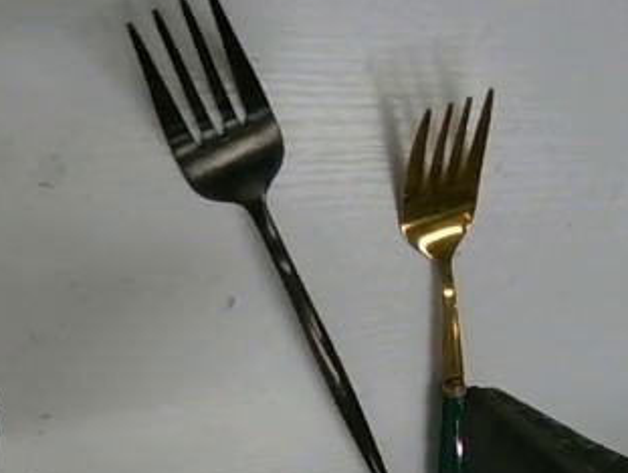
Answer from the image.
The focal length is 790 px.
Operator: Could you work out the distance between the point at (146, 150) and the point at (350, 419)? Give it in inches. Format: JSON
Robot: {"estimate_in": 4.6}
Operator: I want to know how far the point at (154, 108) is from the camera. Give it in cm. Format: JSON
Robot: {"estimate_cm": 18.9}
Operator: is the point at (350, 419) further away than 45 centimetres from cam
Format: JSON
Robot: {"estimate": false}
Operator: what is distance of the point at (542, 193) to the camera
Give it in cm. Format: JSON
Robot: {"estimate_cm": 24.1}
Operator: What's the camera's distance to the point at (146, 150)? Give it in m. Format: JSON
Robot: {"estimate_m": 0.194}
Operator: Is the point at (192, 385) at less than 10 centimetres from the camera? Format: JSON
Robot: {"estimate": false}
